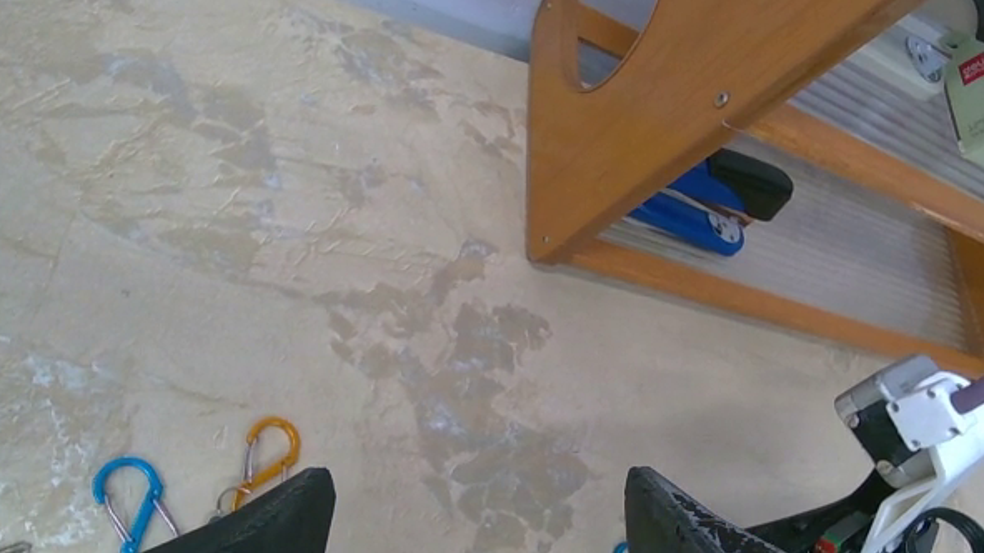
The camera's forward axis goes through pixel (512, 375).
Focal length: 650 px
Question: The blue S-shaped clip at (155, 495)'s position minus the fingertip position, in camera axes x right, y down, z forward, units of cm: what is it?
Answer: (-13.5, 2.3, 10.9)

Question: Where does the red tag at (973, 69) lie, in cm, relative to the point between the gripper's closed fingertips? Use camera axes x right, y down, z forward.
Answer: (25.1, -18.6, 19.0)

